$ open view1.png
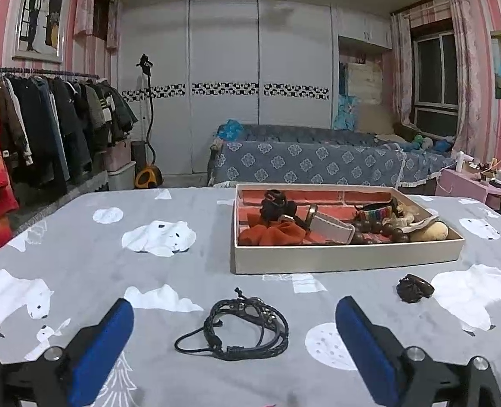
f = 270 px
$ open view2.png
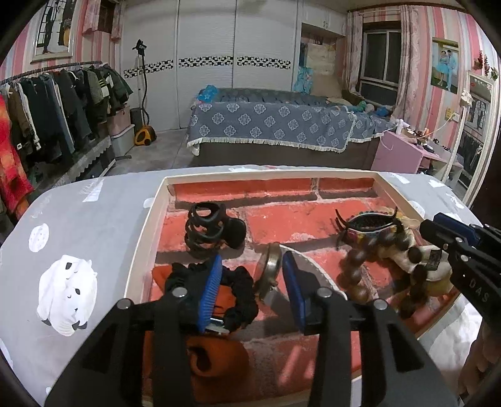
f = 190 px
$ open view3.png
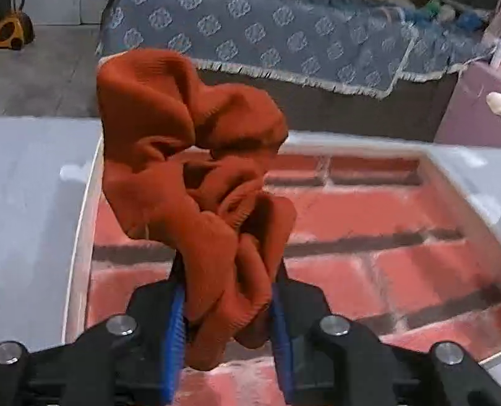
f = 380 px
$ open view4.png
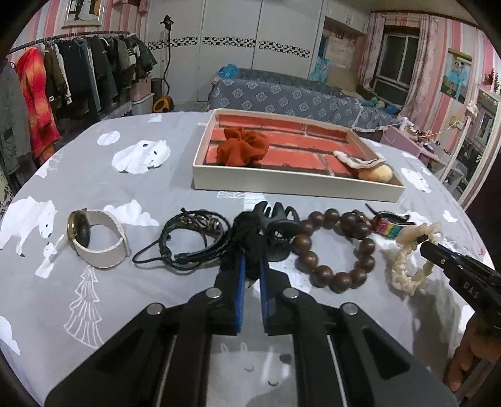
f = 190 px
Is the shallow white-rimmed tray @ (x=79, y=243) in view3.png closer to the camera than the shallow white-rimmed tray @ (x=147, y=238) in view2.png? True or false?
false
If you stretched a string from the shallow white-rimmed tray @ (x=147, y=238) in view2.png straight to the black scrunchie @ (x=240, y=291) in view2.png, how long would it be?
10.6 centimetres
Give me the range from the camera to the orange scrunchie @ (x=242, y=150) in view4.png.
23.6 centimetres
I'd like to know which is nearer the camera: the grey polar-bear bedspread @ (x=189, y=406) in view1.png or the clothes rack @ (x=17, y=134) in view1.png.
the grey polar-bear bedspread
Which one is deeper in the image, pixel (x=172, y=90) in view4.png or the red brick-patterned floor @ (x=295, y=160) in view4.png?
pixel (x=172, y=90) in view4.png
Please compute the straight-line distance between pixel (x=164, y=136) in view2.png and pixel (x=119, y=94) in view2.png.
122.3 centimetres
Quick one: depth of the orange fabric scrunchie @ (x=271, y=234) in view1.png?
29.0 centimetres
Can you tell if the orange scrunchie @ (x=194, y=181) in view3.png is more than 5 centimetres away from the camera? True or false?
true
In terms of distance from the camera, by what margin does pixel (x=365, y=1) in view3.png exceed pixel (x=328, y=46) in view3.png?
133.1 centimetres
